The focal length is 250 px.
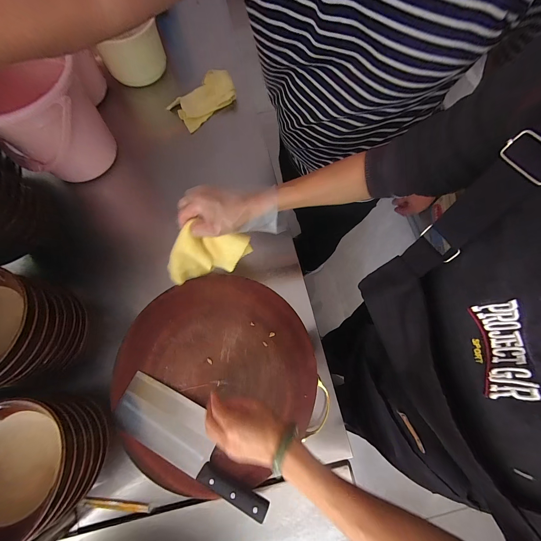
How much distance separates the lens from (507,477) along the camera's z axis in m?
0.167

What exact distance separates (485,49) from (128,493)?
100.3 cm

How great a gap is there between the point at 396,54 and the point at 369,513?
53.0 centimetres

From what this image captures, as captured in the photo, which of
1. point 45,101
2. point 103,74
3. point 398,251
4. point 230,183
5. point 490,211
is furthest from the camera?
point 398,251

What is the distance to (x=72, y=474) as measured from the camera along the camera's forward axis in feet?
1.235

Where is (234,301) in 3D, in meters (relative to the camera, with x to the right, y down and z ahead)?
(-0.076, 0.065, 0.532)

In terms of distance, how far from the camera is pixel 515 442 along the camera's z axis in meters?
0.166

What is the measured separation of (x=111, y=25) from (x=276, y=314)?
0.525m

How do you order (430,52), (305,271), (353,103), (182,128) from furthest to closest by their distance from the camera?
(305,271) > (182,128) > (353,103) > (430,52)

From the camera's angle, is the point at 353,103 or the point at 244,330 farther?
the point at 244,330

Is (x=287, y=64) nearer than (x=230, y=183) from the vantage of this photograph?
Yes

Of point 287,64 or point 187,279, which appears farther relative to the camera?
point 187,279

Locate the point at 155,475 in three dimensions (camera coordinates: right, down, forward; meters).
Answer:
(-0.197, 0.353, 0.434)

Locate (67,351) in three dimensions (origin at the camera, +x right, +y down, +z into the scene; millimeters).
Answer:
(-370, 148, 459)

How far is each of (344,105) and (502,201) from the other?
30.4 centimetres

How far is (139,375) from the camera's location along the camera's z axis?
48.5cm

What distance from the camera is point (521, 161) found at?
16.8 centimetres

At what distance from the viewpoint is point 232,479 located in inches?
16.62

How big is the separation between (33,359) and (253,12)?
63.6 cm

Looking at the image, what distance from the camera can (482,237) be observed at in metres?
0.201

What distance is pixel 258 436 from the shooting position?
13.43 inches

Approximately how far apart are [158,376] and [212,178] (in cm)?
85.8

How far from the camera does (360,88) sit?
1.186 feet
